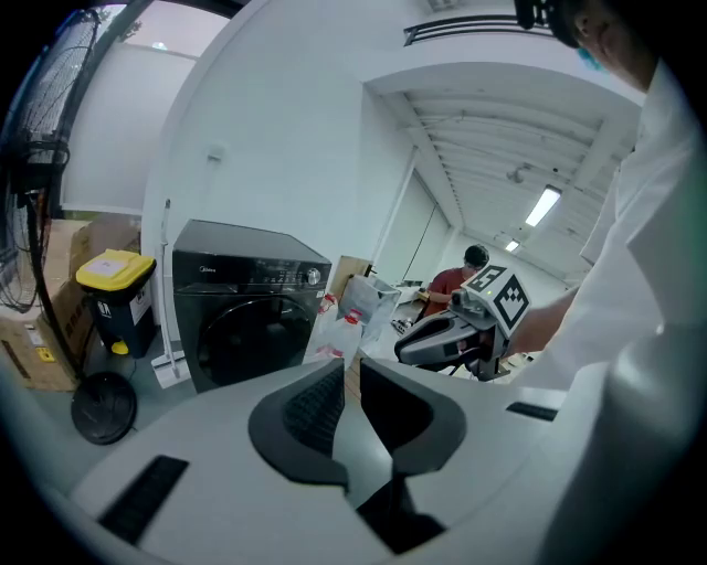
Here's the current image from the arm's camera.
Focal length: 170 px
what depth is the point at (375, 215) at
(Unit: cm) 189.9 centimeters
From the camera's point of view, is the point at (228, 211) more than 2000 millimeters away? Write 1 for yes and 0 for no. 0
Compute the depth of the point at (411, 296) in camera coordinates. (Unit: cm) 421.6 centimeters
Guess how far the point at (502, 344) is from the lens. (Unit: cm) 16.4 centimeters
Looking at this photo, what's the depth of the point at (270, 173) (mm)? 954 millimeters
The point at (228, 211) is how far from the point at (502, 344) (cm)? 134.1 centimeters
